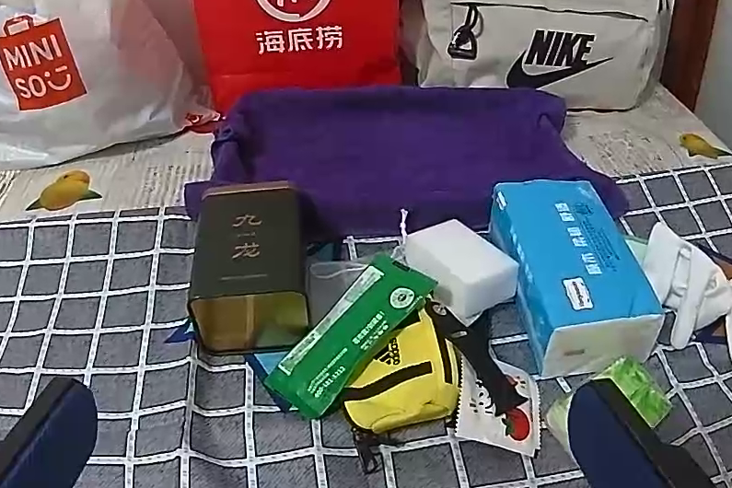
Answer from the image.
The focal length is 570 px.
Suppose the green packet at pixel <309, 377> gets the label 'larger item' and the white plastic bag at pixel <69, 62> gets 'smaller item'. Is that labeling mistaken? Return JSON.
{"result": "yes"}
Would a photo of the white plastic bag at pixel <69, 62> taken from the same distance as one of the green packet at pixel <309, 377> show it larger? Return JSON.
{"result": "yes"}
To set a sponge in the same half of the image as the white plastic bag at pixel <69, 62>, should the robot put it in the left or right half? Return JSON.
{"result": "left"}
